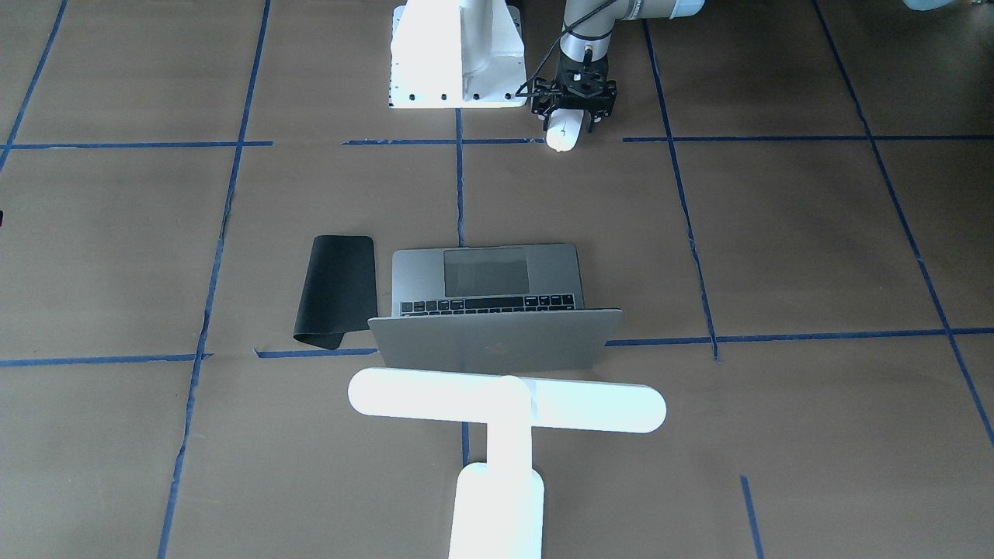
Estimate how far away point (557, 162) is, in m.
0.989
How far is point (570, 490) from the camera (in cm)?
75.6
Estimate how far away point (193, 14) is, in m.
1.093
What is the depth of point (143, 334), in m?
0.818
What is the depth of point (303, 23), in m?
1.104
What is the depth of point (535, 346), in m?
0.720
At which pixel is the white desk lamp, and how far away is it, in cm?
(498, 506), 42.2 cm
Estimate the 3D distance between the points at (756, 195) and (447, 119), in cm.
58.8
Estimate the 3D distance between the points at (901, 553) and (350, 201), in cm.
98.7
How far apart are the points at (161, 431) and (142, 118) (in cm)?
58.4
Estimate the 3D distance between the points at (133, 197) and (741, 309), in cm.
104.1
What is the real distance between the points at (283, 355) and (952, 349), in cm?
107.0
